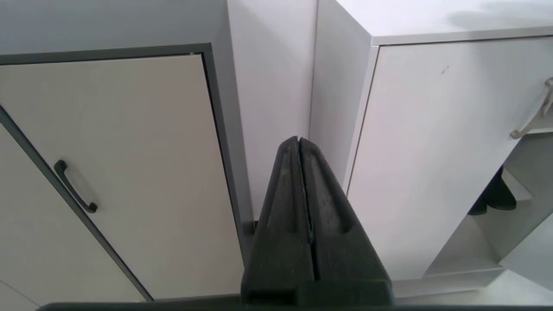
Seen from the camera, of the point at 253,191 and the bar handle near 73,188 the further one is the point at 253,191.
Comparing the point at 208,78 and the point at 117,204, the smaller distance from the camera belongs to the point at 208,78.
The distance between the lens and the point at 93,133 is 0.36 meters.
